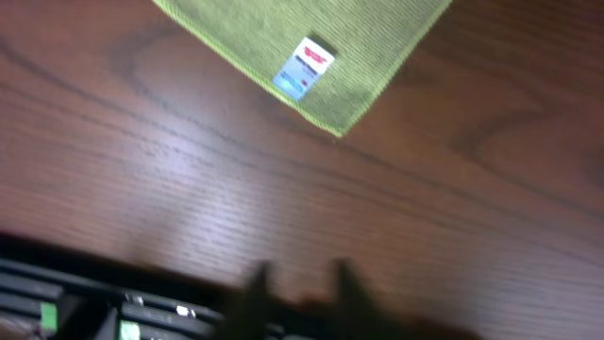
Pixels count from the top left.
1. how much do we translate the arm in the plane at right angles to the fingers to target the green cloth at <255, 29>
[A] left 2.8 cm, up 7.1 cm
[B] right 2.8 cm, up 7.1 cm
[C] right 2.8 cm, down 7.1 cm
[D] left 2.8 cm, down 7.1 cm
[A] left 2.8 cm, up 7.1 cm
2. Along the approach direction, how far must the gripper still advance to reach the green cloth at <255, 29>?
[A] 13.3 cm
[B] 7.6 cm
[A] 13.3 cm
